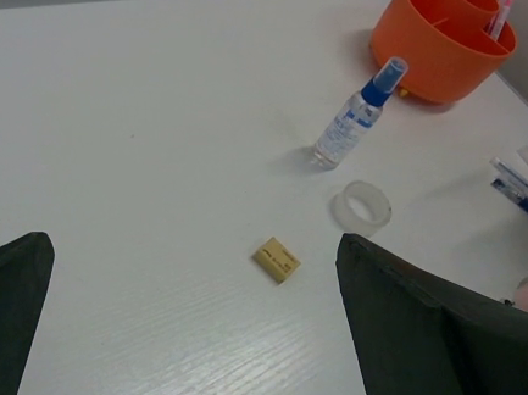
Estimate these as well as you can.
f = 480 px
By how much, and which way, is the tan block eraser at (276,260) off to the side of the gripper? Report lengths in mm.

right by 58 mm

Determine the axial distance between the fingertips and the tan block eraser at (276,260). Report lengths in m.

0.116 m

